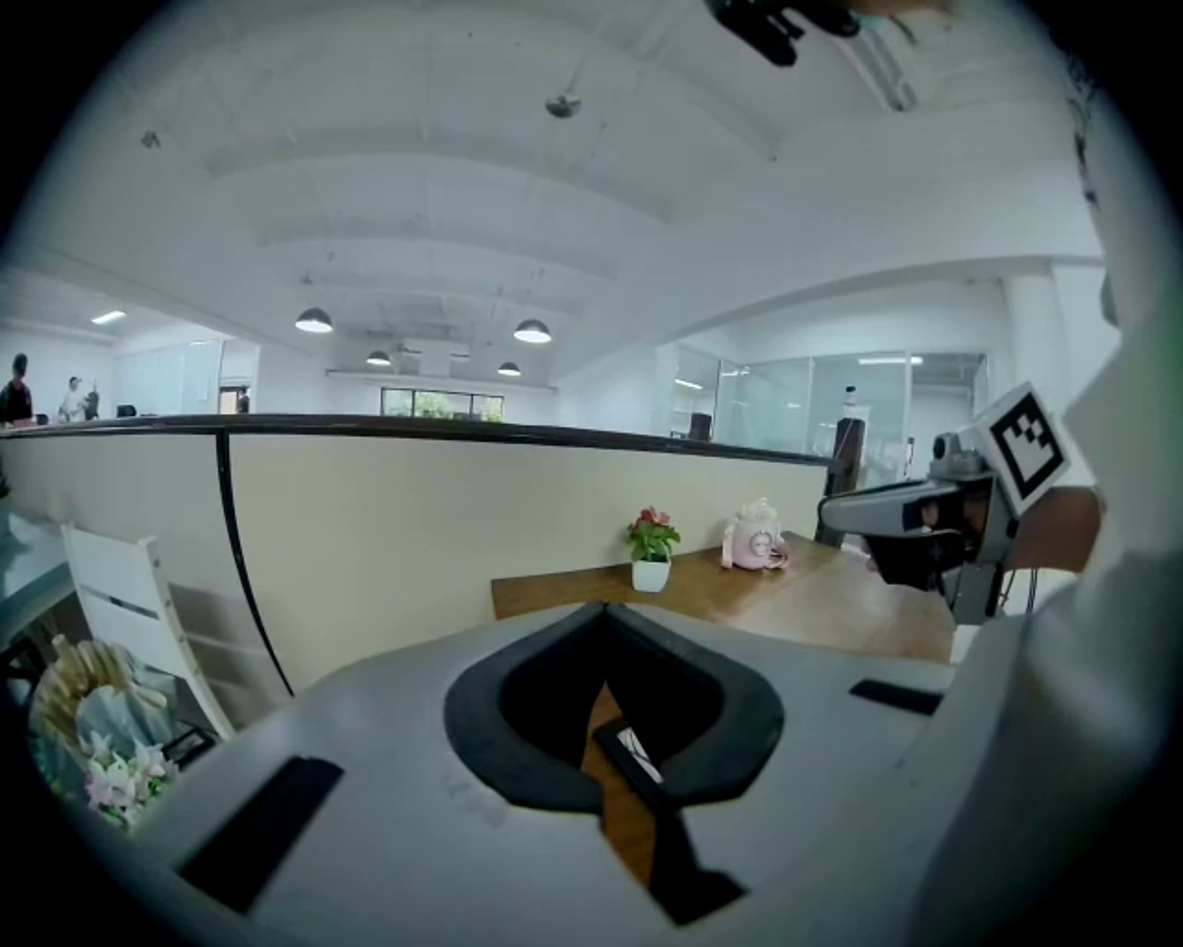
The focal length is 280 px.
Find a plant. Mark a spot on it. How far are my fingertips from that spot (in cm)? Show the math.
Where the fingertips would meet: pixel (617, 597), depth ≈ 11.0 cm
Plant: pixel (651, 537), depth ≈ 48.4 cm
Ahead = object depth - fingertip depth = 48.4 - 11.0 = 37.4 cm
Right of the fingertips ≈ 8.8 cm
Down from the fingertips ≈ 6.8 cm
Straight-line distance = √(ahead² + right² + down²) = √(37.4² + 8.8² + 6.8²) = 39.0 cm
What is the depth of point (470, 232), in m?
2.715
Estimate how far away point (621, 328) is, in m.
3.606
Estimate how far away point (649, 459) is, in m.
0.593
